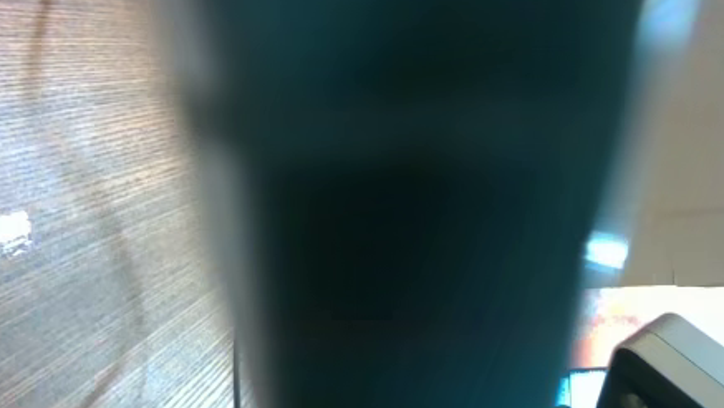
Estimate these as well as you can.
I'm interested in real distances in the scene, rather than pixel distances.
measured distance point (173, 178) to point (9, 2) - 0.13m.
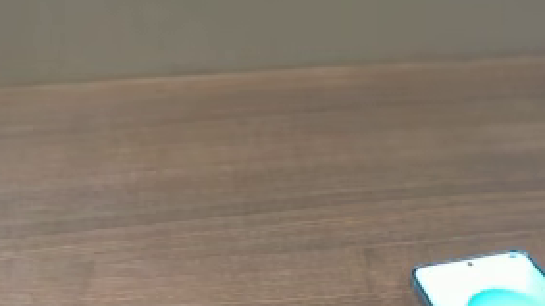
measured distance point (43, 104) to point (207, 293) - 0.31m.
